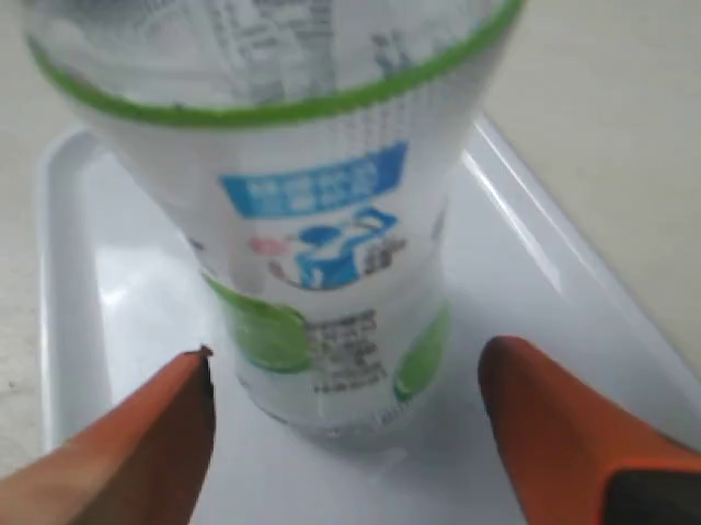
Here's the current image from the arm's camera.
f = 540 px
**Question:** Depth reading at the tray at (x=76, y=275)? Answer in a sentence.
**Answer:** It's about 22.1 centimeters away.

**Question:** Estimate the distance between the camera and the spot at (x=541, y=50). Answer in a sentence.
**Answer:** That's 27.6 centimeters.

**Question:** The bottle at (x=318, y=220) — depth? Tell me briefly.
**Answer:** Around 7.8 centimeters.

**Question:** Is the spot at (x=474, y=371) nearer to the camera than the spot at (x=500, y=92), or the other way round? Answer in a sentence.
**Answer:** The nearer one is the spot at (x=474, y=371).

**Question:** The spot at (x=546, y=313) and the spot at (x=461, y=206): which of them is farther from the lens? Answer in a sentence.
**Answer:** The farther one is the spot at (x=461, y=206).

